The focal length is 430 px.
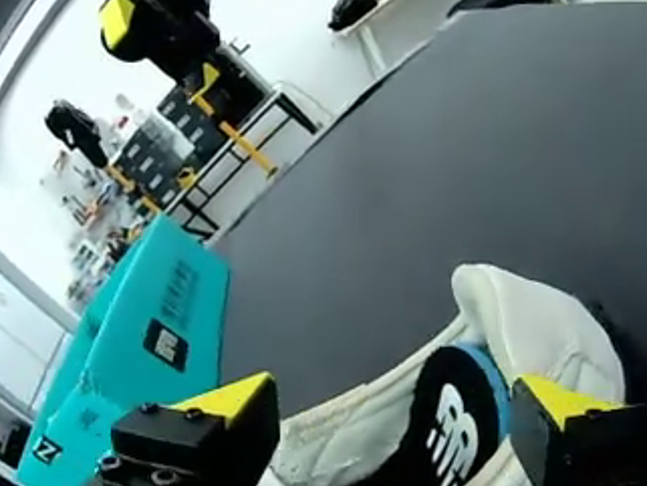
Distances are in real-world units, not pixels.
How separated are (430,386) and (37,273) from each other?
12.022 feet

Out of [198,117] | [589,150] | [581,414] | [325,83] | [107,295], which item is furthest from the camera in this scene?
[325,83]

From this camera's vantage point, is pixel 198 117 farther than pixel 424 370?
Yes

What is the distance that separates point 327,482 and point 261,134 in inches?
122.27

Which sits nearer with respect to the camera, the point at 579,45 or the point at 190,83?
the point at 190,83

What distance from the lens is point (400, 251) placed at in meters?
0.395

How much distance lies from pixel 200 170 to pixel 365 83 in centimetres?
134.8

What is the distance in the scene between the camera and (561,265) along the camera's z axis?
0.243 m

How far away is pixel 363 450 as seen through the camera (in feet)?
0.553

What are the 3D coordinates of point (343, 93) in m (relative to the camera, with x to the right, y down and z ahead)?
(0.128, -1.096, 3.009)

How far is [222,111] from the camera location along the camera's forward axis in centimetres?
248.1

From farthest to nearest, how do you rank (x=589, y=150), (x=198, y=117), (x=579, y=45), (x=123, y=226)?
1. (x=123, y=226)
2. (x=198, y=117)
3. (x=579, y=45)
4. (x=589, y=150)

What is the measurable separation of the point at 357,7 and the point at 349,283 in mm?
2498

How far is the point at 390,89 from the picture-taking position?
29.99 inches

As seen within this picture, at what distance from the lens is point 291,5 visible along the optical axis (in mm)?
2698

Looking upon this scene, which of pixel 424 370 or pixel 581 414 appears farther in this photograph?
pixel 424 370

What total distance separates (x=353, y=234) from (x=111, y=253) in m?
3.044

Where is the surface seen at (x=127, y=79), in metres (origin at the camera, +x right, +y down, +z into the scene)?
(-1.542, -1.195, 2.849)

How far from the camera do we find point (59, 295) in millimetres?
2996

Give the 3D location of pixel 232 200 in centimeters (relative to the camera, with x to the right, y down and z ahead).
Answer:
(-73.5, -33.0, 336.6)

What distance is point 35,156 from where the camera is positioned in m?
3.022

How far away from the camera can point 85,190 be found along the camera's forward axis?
10.457 ft

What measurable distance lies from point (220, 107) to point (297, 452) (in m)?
2.557
